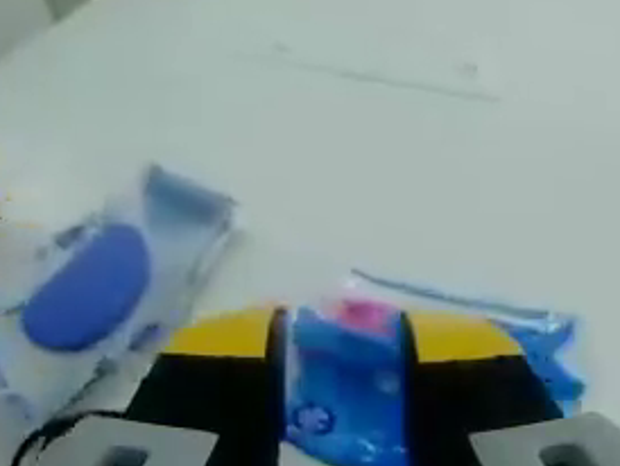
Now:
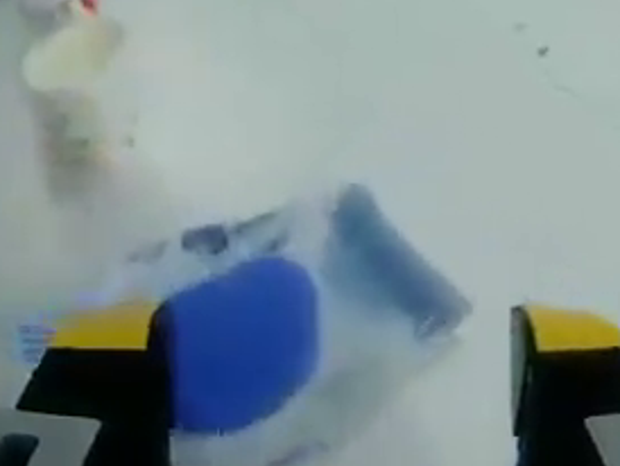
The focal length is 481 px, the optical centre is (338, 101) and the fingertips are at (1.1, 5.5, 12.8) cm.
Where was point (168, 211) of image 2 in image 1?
[42, 228]
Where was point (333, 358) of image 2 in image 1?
[160, 269]
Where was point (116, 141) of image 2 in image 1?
out of view
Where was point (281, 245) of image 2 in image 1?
[114, 217]
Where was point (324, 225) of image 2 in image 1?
[141, 194]
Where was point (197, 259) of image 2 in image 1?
[67, 247]
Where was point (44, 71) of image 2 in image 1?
out of view
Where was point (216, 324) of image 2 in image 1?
[82, 277]
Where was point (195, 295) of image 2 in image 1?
[64, 268]
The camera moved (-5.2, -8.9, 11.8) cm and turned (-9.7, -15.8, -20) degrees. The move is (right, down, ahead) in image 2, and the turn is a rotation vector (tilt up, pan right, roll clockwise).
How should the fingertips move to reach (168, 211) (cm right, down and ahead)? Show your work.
Same point in image 1: (42, 228)
Lens distortion: large, but it has little effect on this depth
With the camera's turn undone = (42, 228) rotated by (9.7, 15.8, 20) degrees = (194, 62)
Disparity in y = 62 − 211 = -149 px
Pixels from centre = 62 − 101 = -39 px
Depth = (focal length × move down − pixels from centre × move ahead) / disparity = (481 × (-8.9) − (-39) × 11.8) / (-149) = (-4280.9 − (-460.2)) / (-149) = -3820.7 / (-149) = 25.6 cm
Right of the camera ≈ -9.6 cm
Down from the camera ≈ 6.2 cm
Offset = (right, down, depth) − fingertips = (-9.6, 6.2, 25.6) − (1.1, 5.5, 12.8) = (-10.7, 0.7, 12.8) cm
Would closing now pinch that exact spot? no
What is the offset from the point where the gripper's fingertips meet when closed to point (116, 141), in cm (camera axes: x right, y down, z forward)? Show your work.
Same point in image 1: out of view, so can't triangulate
Estimated depth ≈ 27.5 cm
Right of the camera ≈ -13.8 cm
Down from the camera ≈ 2.5 cm
Offset = (right, down, depth) − fingertips = (-13.8, 2.5, 27.5) − (1.1, 5.5, 12.8) = (-14.9, -3.0, 14.7) cm
Would closing now pinch that exact spot? no
